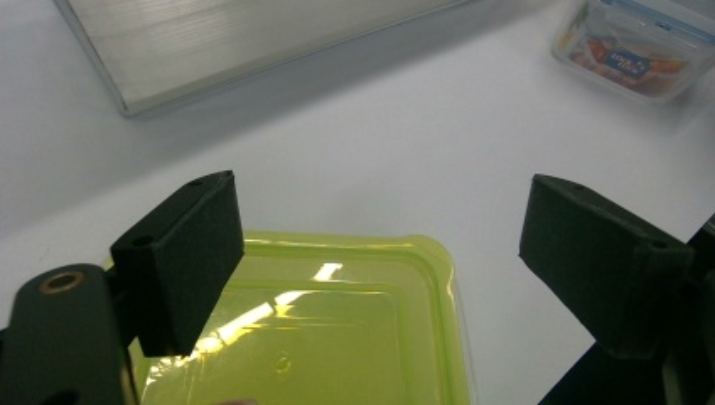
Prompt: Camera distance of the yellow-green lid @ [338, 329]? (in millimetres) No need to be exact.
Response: Looks like 198 mm.

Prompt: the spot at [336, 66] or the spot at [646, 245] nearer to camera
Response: Pretty sure it's the spot at [646, 245].

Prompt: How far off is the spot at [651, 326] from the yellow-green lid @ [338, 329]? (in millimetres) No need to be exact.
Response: Looks like 151 mm.

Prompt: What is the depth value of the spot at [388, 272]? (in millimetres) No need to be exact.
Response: Estimated at 218 mm.

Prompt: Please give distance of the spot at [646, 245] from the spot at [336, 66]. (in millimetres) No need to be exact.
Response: Looks like 267 mm.

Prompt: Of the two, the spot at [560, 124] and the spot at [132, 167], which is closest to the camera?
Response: That's the spot at [132, 167].

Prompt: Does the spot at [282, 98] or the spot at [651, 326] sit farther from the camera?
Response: The spot at [282, 98], it's more distant.

